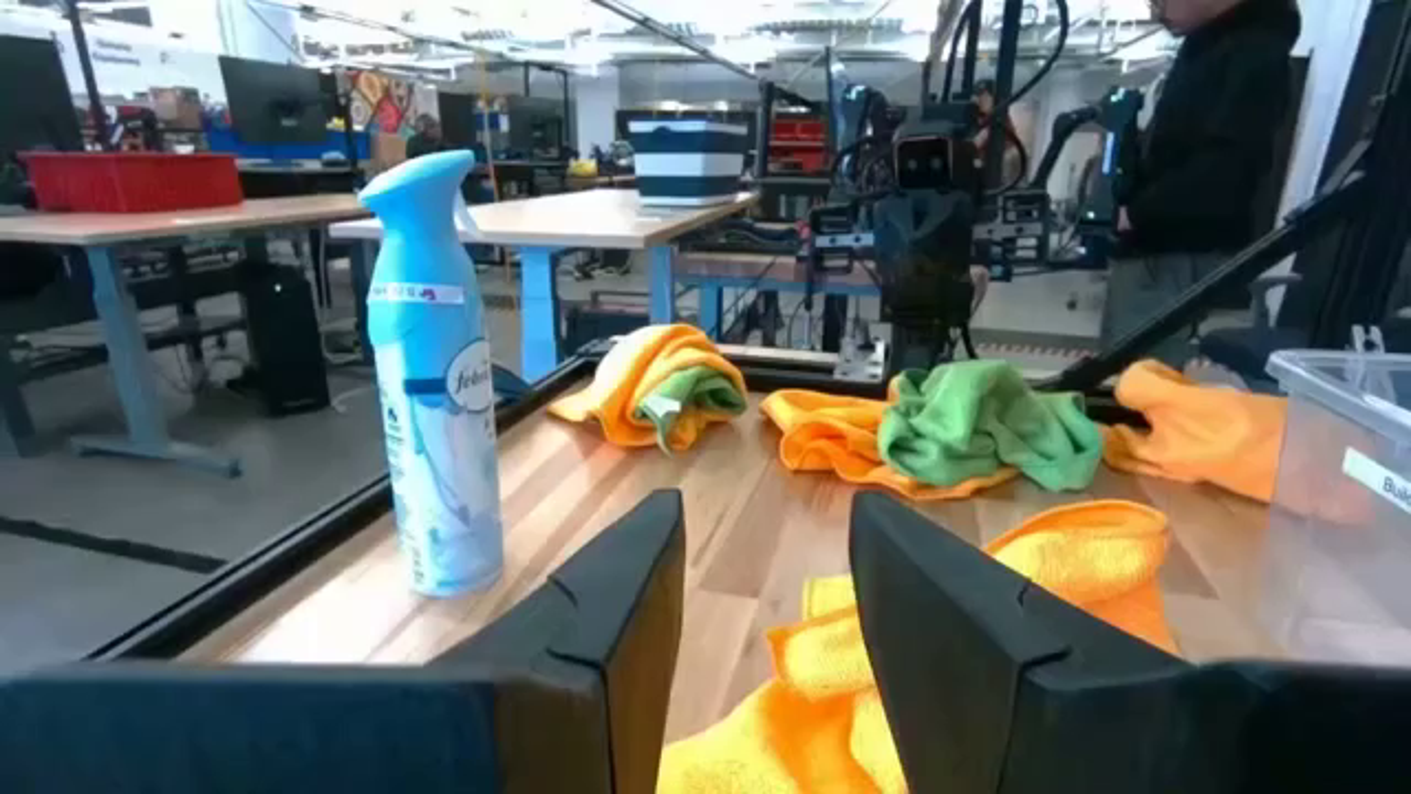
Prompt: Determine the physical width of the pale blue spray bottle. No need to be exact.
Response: I'd say 6 centimetres.

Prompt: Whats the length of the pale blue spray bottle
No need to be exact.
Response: 24 centimetres.

